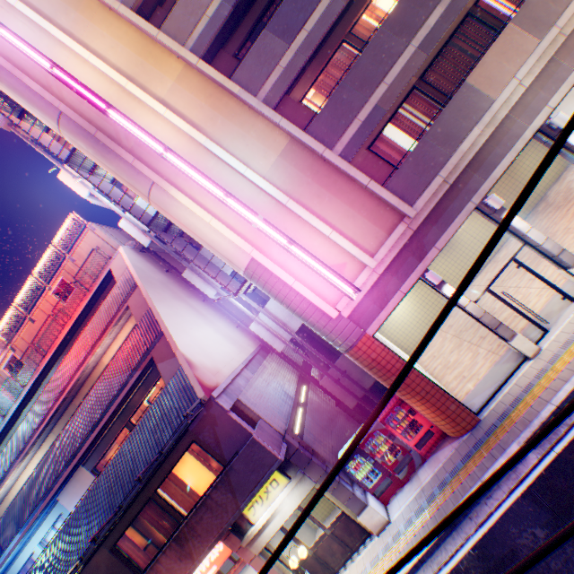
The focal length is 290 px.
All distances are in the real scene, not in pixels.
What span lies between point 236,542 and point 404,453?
6820 millimetres

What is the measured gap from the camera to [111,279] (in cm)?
1730

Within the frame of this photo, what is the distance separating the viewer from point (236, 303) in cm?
1472

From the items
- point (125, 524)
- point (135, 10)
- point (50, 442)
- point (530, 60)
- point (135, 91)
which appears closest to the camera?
point (530, 60)

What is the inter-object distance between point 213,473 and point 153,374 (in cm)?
487

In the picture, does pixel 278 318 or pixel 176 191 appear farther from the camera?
pixel 278 318

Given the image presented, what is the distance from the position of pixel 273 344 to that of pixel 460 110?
12071 millimetres

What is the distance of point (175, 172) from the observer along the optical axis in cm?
1016

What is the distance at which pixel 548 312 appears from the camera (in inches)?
379

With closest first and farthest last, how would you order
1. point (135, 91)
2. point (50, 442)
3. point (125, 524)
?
point (135, 91), point (125, 524), point (50, 442)

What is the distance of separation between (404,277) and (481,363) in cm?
500

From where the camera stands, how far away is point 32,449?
1568cm

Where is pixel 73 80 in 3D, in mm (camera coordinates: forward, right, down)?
(8695, -6454, -6263)

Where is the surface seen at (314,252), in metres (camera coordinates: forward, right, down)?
(9.62, 0.92, -1.16)

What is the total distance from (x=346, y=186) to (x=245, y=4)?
26.2 feet

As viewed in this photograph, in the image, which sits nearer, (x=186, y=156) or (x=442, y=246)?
(x=442, y=246)

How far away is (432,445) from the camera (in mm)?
9922

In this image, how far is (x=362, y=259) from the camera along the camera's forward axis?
9.12m

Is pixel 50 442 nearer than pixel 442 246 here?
No

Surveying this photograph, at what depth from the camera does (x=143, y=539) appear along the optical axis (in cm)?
1189

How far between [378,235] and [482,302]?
799 centimetres

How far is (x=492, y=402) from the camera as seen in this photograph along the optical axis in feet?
30.0

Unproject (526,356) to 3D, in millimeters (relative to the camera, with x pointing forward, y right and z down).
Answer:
(9117, 7593, 2208)
